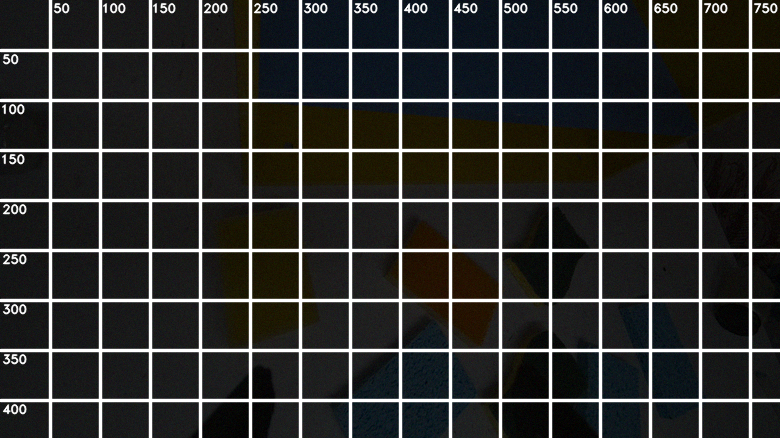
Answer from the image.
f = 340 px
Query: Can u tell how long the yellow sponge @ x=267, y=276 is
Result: ~0.097 m.
